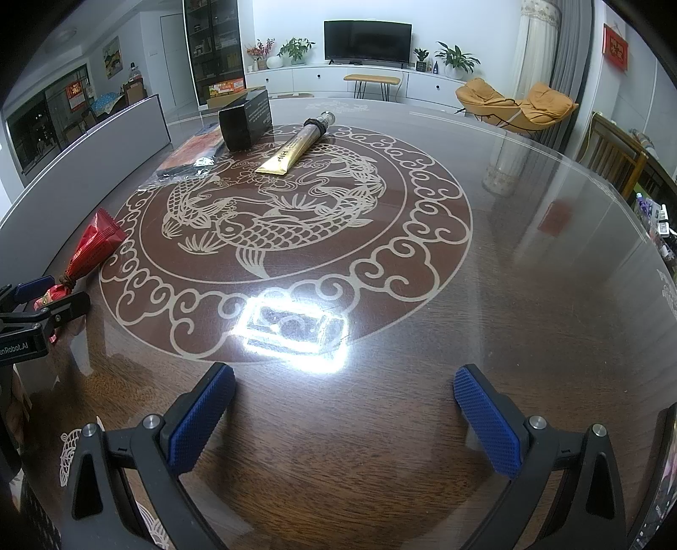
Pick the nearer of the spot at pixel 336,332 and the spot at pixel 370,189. the spot at pixel 336,332
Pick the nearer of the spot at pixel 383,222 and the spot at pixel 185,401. the spot at pixel 185,401
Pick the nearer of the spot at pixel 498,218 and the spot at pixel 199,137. the spot at pixel 498,218
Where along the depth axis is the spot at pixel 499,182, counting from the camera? 20.8 centimeters
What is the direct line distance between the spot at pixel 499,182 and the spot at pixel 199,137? 36.2 centimeters
